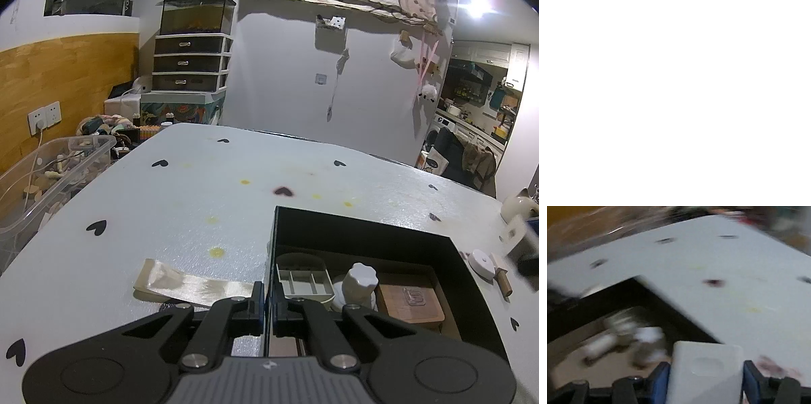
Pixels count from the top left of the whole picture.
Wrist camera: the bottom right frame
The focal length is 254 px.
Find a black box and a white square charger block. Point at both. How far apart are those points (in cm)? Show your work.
Black box: at (662, 303), depth ≈ 33.7 cm
White square charger block: at (702, 395), depth ≈ 11.9 cm
Difference across the image ≈ 7.5 cm
Depth difference = 33.7 − 11.9 = 21.8 cm
Distance = √(difference across the image² + depth difference²) = √(7.5² + 21.8²) = 23.1 cm
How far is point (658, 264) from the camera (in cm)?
53.5
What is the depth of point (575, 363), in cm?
31.3
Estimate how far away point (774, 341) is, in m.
0.369
